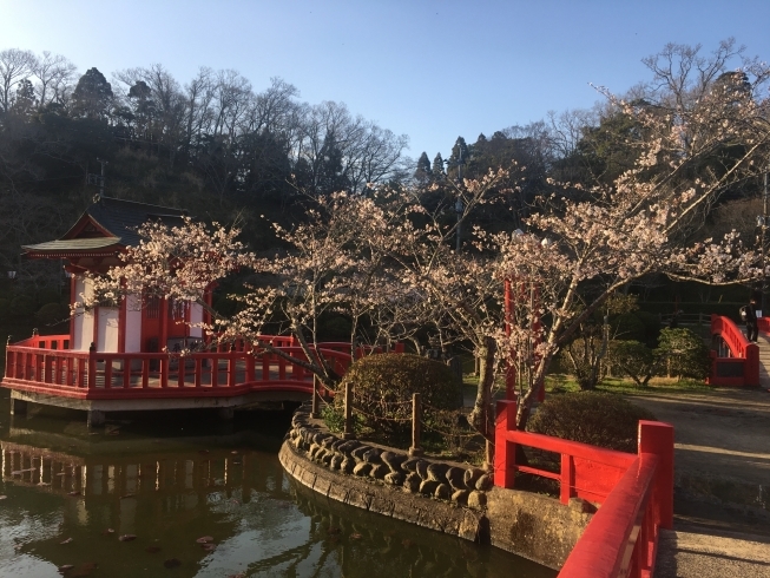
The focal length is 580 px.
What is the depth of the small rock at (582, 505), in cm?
569.9
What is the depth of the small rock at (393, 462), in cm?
770.7
